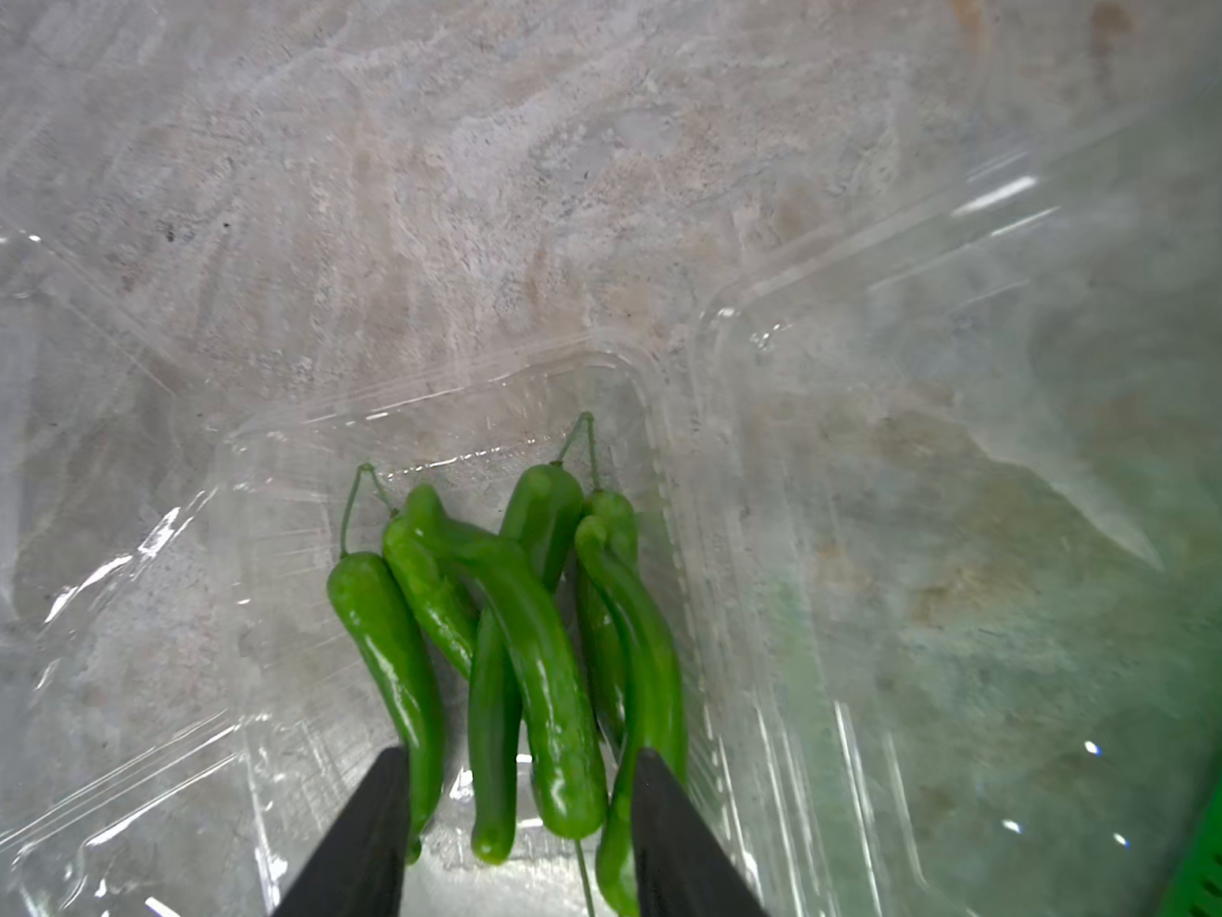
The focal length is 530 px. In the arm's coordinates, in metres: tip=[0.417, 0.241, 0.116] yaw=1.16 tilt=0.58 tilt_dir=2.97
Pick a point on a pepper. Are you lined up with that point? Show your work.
Pepper: pixel (365, 594)
Spot straight below the gripper: (566, 691)
Error right in the image: about -0.068 m
Error up in the image: about 0.021 m
Image right, in the arm's axes = (cos(yaw), sin(yaw)) = (cos(1.16), sin(1.16)) = (0.399, 0.917)
Image up, in the arm's axes = (-sin(yaw), cos(yaw)) = (-0.917, 0.399)
Move = error right * image right + error up * image up = -0.068 * (0.399, 0.917) + 0.021 * (-0.917, 0.399) = (-0.046, -0.054) m
New position = tip + move = (0.417, 0.241) + (-0.046, -0.054) = (0.371, 0.187) m
Length of the move = sqrt((-0.046)^2 + (-0.054)^2) = 0.071 m
Lined up (within 0.02 m)? 0.071 >= 0.02, so no
